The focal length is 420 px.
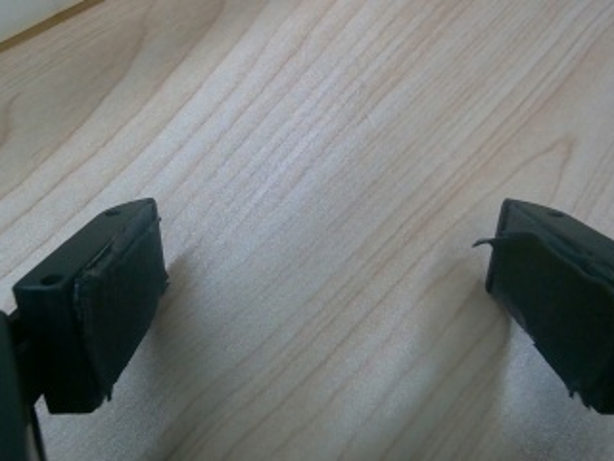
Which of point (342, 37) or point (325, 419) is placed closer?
point (325, 419)

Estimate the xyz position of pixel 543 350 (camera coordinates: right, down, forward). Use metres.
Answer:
(0.040, 0.020, 0.070)

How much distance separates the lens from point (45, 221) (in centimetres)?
10.5

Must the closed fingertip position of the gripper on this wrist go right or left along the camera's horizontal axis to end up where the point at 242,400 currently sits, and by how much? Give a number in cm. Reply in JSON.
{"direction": "left", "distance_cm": 2.1}

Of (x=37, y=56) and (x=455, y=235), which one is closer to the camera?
(x=455, y=235)

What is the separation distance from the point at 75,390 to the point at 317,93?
100mm

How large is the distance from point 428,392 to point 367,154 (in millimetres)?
63

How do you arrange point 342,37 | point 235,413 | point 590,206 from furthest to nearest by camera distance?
point 342,37 > point 590,206 > point 235,413

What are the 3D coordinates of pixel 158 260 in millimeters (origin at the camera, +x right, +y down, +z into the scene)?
(-31, 6, 86)

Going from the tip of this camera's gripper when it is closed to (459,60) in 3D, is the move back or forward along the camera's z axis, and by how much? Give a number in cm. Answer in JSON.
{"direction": "forward", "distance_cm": 2.0}

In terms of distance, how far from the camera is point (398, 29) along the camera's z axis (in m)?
0.138

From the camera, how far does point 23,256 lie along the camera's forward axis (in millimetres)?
101

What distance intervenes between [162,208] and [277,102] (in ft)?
0.152

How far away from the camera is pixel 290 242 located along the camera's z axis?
104mm

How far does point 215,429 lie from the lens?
8.6 centimetres

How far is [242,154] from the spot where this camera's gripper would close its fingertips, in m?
0.037

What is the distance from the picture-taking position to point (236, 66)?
0.425ft

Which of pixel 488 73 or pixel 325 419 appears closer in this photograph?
pixel 325 419

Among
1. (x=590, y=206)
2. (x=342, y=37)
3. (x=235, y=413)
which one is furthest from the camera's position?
(x=342, y=37)

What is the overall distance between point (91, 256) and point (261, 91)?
80 mm

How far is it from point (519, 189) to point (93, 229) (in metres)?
0.104

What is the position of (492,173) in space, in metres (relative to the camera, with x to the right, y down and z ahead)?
(0.051, -0.016, 0.115)

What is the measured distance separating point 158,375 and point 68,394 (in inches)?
1.26

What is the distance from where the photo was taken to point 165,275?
9.7cm

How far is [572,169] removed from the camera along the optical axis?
0.116 metres

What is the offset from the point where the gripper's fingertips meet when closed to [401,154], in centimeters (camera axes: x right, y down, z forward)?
(1.9, -2.8, 0.4)

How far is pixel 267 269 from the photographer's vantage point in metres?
0.101
